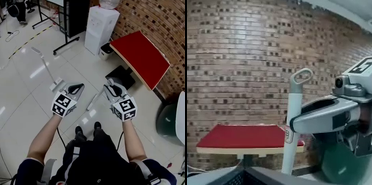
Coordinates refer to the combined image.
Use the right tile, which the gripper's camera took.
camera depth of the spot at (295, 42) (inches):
58.2
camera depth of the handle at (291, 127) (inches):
6.9
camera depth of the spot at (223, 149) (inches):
19.8
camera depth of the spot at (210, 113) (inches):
40.3
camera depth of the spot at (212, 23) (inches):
43.2
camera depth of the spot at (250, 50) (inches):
49.0
